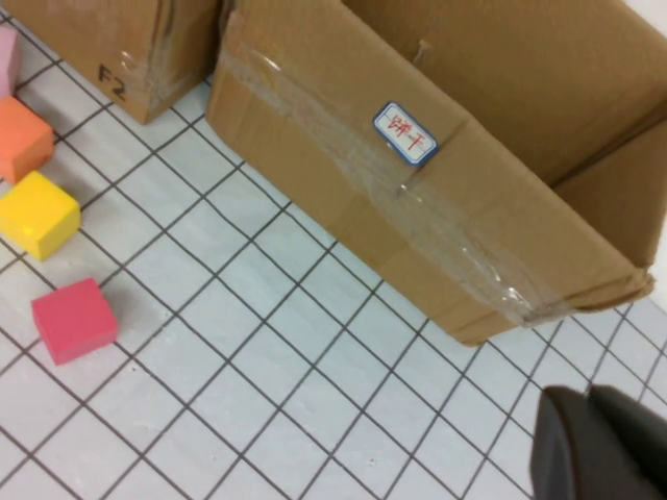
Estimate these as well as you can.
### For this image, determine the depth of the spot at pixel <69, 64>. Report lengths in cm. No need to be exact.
Depth: 45 cm.

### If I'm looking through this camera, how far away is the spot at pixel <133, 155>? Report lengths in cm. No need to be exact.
Depth: 45 cm.

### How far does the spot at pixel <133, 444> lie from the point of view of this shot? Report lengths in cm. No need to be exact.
Looks like 38 cm.

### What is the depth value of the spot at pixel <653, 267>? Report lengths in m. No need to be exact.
Depth: 0.56 m.

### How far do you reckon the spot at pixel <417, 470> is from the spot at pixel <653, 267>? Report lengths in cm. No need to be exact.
Straight line: 29 cm.

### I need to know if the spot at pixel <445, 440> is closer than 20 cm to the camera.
No.

